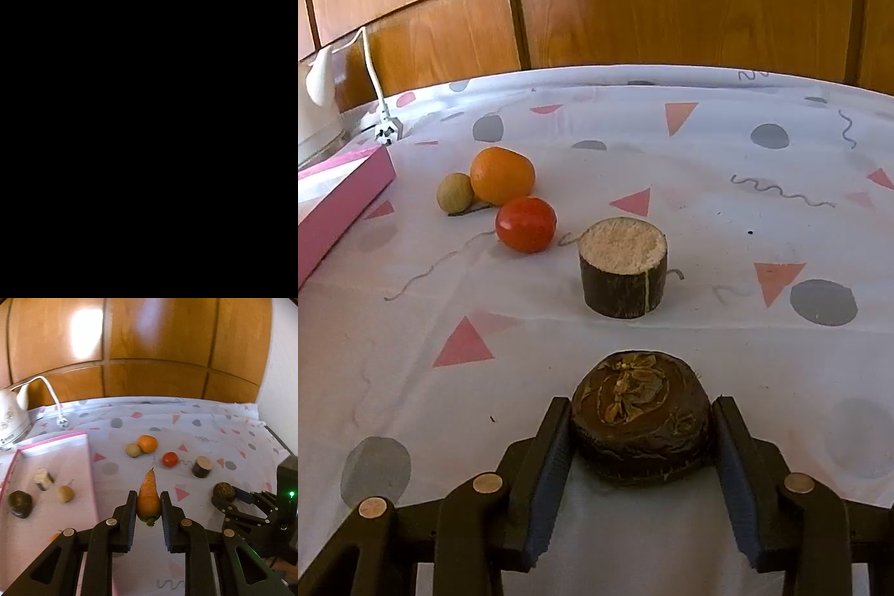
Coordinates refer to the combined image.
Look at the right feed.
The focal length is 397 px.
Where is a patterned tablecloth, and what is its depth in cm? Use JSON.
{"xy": [843, 239], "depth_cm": 18.8}
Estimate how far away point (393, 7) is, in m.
0.336
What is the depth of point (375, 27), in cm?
35.9
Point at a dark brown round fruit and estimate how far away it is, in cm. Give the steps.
Pixel: (640, 426)
Edges: (571, 420), (711, 414)
Size in pixels = sqrt((711 - 571)^2 + (420 - 414)^2) = 140 px
Real size ≈ 3.8 cm
Depth = focal length * real size / size in pixels = 397 * 3.8 / 140 = 10.8 cm
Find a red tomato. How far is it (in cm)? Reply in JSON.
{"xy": [524, 225], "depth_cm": 17.9}
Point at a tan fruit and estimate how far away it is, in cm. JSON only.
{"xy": [454, 193], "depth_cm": 21.3}
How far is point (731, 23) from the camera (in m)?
0.341
